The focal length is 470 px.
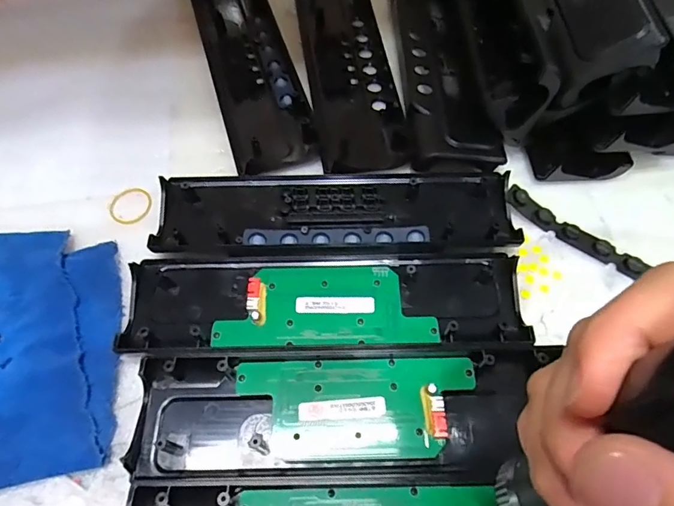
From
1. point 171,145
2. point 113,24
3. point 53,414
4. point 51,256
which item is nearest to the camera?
point 53,414

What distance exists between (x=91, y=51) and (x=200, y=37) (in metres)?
0.094

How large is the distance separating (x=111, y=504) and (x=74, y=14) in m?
0.407

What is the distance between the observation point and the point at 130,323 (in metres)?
0.292

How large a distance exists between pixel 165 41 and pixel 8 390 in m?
0.306

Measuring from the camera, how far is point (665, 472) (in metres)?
0.087

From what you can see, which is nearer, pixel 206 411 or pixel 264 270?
pixel 206 411

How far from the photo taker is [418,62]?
384mm

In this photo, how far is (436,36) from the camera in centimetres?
39.6

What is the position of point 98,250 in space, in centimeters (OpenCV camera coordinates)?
(-16.2, -0.1, 31.6)

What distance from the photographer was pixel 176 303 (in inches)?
11.87

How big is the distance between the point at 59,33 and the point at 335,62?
0.246 m

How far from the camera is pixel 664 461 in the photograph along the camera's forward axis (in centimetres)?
8.8

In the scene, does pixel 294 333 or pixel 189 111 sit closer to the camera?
pixel 294 333

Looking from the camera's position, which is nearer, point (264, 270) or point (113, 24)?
point (264, 270)

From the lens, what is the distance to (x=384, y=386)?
0.272 meters

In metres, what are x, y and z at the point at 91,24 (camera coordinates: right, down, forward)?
(-0.220, -0.205, 0.417)

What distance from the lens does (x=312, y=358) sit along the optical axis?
28.0cm

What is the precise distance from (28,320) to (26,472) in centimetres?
8.9

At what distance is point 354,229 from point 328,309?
0.209 feet

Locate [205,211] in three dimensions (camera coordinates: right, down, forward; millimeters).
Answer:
(-96, -30, 340)

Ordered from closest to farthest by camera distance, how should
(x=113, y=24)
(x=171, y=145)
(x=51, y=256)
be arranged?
(x=51, y=256)
(x=171, y=145)
(x=113, y=24)

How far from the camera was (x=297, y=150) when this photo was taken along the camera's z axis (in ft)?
1.185
